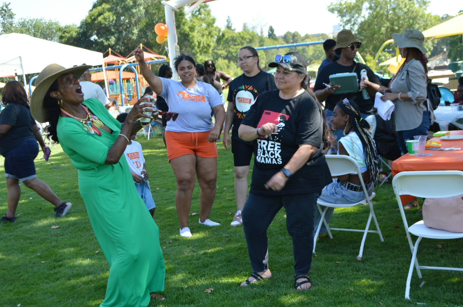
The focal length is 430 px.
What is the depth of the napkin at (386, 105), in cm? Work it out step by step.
Endpoints: (375, 96), (394, 110)
Physical size: about 28.9 cm
Size in the image = sqrt((394 - 375)^2 + (110 - 96)^2) = 24 px
Depth = focal length * physical size / size in the image = 430 * 28.9 / 24 = 517.8 cm
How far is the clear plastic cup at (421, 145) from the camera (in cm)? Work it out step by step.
Endpoints: (420, 135), (420, 156)
Physical size: about 17.9 cm
Size in the image = 156 - 135 = 21 px
Depth = focal length * physical size / size in the image = 430 * 17.9 / 21 = 366.5 cm
